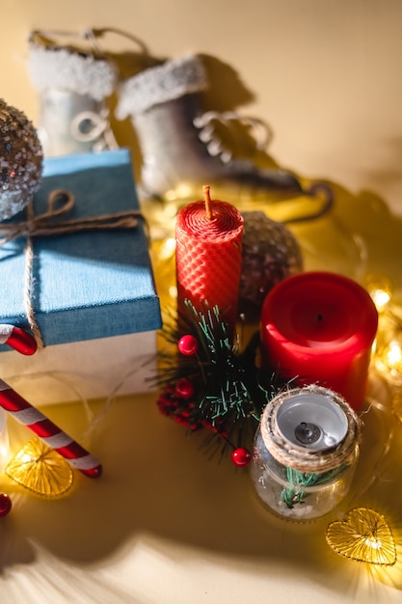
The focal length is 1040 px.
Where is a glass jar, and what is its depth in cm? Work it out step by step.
Pixel: (305, 453)
Edges: (290, 519), (319, 386)
Span in the image = sqrt((319 - 290)^2 + (519 - 386)^2) = 136 px
Actual span: about 7.3 cm
Depth = focal length * actual span / span in the image = 1040 * 7.3 / 136 = 55.8 cm
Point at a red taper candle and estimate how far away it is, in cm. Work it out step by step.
Pixel: (208, 257)
Edges: (206, 185), (229, 328)
Span in the image = sqrt((229 - 206)^2 + (328 - 185)^2) = 145 px
Actual span: about 8.2 cm
Depth = focal length * actual span / span in the image = 1040 * 8.2 / 145 = 58.8 cm
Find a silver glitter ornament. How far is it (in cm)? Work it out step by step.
Pixel: (264, 260)
Edges: (251, 321), (273, 220)
Span in the image = sqrt((273 - 251)^2 + (321 - 220)^2) = 103 px
Actual span: about 6.4 cm
Depth = focal length * actual span / span in the image = 1040 * 6.4 / 103 = 64.6 cm
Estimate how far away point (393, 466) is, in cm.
61.0
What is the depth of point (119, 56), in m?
0.682
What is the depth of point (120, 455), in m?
0.620
